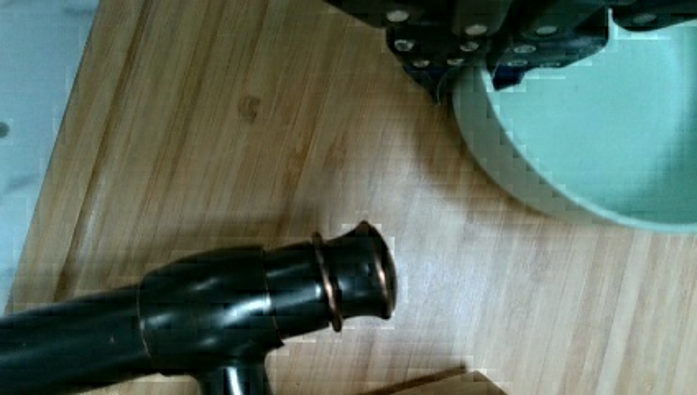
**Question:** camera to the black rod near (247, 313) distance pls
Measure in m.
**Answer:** It's 0.115 m away.

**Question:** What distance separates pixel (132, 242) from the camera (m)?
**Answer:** It's 0.186 m away.

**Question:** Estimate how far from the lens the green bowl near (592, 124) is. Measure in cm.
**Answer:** About 20.0 cm from the camera.

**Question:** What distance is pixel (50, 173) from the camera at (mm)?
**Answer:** The depth is 184 mm.

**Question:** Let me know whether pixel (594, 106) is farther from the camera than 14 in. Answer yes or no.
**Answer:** No

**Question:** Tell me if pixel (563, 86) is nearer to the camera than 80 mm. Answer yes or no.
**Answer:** No

